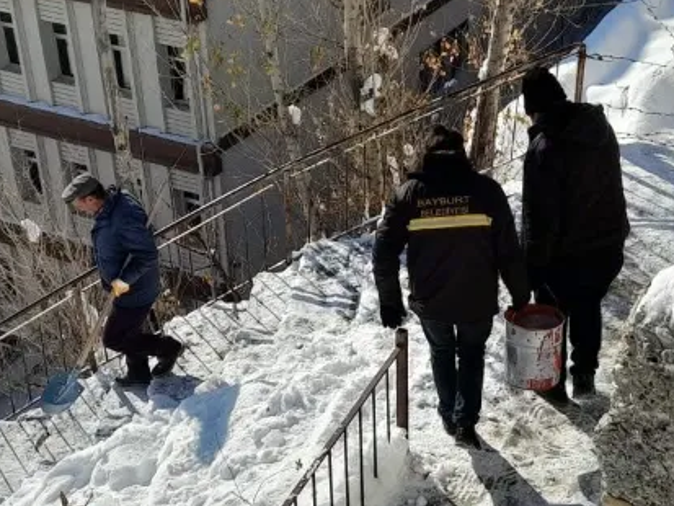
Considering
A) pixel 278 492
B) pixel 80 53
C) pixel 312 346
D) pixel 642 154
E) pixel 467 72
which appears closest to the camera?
pixel 278 492

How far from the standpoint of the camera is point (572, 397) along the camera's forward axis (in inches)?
270

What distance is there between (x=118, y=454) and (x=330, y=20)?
46.7ft

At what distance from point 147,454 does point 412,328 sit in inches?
83.3

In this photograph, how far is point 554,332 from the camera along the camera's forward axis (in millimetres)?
6267

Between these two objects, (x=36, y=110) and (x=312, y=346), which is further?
(x=36, y=110)

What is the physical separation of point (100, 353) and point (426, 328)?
4.88 meters

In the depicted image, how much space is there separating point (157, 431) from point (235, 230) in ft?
45.3

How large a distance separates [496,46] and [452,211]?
808 centimetres

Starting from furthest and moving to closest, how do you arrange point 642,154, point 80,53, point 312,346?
point 80,53 → point 642,154 → point 312,346

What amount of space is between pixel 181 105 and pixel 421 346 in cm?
1383

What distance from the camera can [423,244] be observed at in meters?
5.87

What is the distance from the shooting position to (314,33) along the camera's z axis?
2058cm

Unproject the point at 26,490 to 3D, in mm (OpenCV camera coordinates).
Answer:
(-2072, 1597, 7367)

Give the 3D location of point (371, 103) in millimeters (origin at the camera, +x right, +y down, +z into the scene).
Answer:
(492, -2089, 15105)

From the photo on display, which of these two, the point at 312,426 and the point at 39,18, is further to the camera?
the point at 39,18

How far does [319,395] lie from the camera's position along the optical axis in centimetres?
738

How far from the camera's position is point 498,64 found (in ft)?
44.1

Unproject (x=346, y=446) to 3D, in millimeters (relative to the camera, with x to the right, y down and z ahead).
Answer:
(60, 1112, 6170)

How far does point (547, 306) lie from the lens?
6.35 metres

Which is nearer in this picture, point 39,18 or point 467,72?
point 39,18

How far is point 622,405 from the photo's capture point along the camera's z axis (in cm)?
491

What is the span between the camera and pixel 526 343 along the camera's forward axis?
6.30 m
